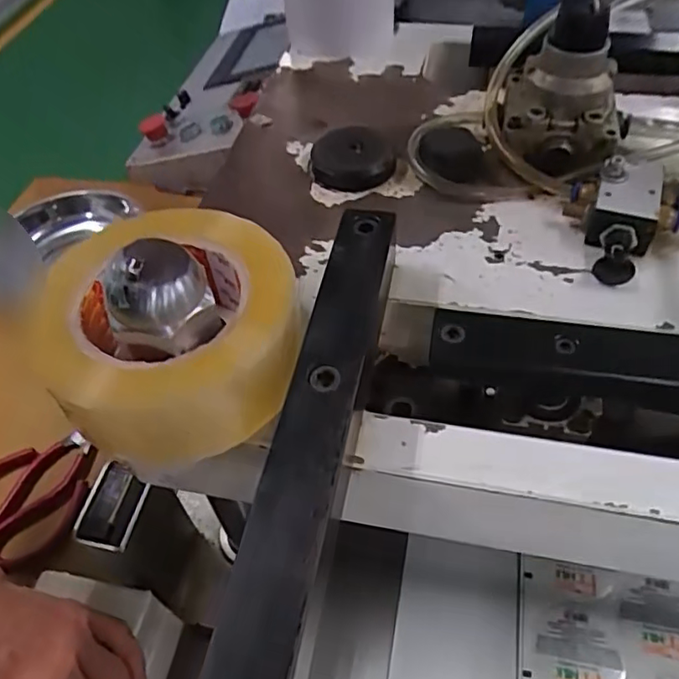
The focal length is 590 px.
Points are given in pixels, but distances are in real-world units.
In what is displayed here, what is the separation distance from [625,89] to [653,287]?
0.754 ft

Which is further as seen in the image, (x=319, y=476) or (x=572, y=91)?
(x=572, y=91)

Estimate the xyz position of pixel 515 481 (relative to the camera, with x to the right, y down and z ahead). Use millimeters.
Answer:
(78, 63, 264)

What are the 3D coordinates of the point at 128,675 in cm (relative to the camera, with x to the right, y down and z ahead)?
(-12.3, 19.6, 34.5)

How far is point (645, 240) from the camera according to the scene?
1.132 feet

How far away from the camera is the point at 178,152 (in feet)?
2.692

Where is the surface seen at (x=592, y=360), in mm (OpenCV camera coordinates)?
(118, 10, 276)

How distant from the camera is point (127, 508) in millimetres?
389

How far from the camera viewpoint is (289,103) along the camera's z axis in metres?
0.514

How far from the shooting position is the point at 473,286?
33.9cm

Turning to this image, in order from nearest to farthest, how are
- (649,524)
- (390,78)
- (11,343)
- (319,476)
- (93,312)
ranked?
1. (319,476)
2. (649,524)
3. (93,312)
4. (390,78)
5. (11,343)

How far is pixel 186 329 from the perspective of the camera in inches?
10.30

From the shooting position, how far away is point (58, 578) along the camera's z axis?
0.390 m

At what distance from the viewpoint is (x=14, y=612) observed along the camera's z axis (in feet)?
1.139

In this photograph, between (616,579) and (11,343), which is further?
(11,343)

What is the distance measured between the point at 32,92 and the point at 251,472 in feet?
3.378

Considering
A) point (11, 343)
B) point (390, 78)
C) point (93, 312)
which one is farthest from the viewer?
point (11, 343)

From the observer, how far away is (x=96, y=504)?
0.396 metres

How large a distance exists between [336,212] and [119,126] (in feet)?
2.280

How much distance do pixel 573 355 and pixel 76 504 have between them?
45.3cm

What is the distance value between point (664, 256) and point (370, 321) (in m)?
0.185

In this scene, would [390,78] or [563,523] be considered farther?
[390,78]

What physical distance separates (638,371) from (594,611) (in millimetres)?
188
